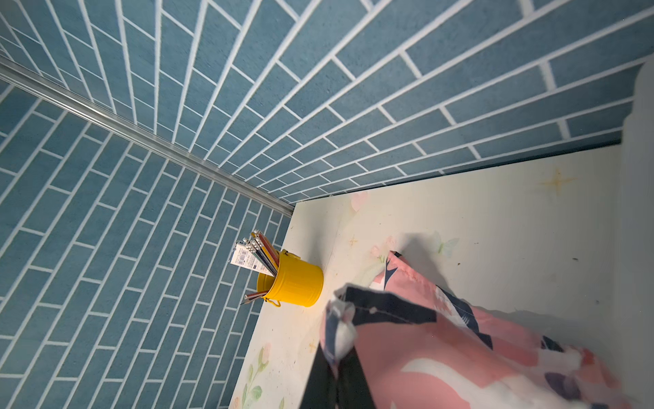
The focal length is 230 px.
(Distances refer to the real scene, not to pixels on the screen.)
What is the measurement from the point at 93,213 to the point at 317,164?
540 mm

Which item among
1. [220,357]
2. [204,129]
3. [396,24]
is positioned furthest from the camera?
[220,357]

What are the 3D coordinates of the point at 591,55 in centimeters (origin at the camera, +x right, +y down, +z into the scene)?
(22.1, -12.0, 19.2)

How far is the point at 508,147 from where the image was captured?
1.020 ft

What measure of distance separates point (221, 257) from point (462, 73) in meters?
0.697

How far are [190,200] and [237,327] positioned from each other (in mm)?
379

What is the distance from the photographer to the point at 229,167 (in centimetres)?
65.1

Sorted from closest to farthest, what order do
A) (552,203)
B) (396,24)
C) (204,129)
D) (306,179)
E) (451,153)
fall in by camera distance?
(396,24) → (552,203) → (451,153) → (204,129) → (306,179)

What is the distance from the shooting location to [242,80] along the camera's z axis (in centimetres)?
33.2

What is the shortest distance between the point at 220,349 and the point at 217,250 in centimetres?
26.6

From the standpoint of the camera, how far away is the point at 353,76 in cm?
27.6

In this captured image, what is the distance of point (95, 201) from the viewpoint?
1.771ft

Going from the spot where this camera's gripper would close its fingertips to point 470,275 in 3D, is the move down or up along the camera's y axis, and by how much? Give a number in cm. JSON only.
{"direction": "down", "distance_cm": 3.1}

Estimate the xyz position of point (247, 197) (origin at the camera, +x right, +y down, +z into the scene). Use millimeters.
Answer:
(-260, -33, 745)

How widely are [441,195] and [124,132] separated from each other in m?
0.724

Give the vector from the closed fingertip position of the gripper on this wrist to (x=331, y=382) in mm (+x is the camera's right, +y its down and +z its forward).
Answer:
(1, -2, -27)

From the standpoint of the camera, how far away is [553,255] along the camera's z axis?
0.817 ft

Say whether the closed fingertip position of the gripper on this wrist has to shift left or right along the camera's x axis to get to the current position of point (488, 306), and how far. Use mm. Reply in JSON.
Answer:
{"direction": "right", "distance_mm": 192}

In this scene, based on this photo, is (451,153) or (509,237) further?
(451,153)

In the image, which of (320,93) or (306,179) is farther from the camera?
(306,179)

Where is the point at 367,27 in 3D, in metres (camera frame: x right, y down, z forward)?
(0.039, -0.164, 0.222)

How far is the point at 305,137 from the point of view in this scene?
0.418 m

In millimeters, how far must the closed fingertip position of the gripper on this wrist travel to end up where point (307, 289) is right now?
414

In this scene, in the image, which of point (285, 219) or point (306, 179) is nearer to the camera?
point (306, 179)

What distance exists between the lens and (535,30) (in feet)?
0.619

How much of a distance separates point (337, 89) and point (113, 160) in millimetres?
604

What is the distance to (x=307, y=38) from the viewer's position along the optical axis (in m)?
0.248
